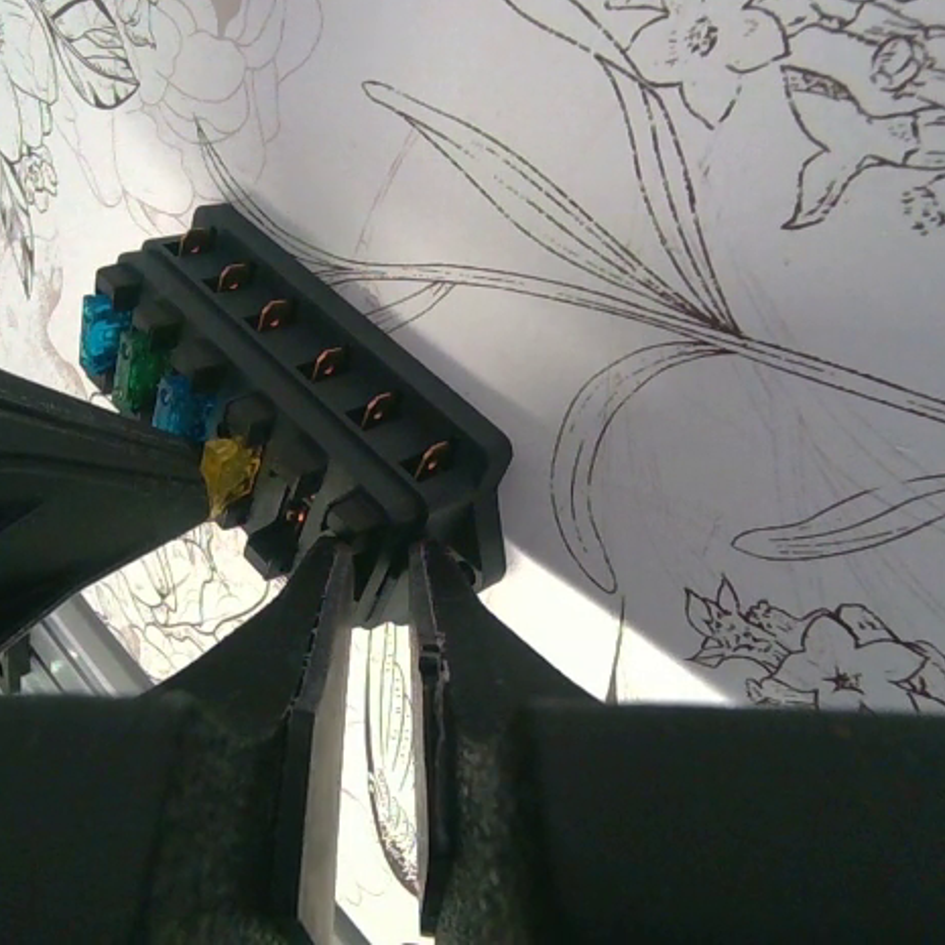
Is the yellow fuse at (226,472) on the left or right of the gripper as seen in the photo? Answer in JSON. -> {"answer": "left"}
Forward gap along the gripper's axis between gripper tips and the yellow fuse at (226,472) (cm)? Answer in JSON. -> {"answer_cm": 1.5}
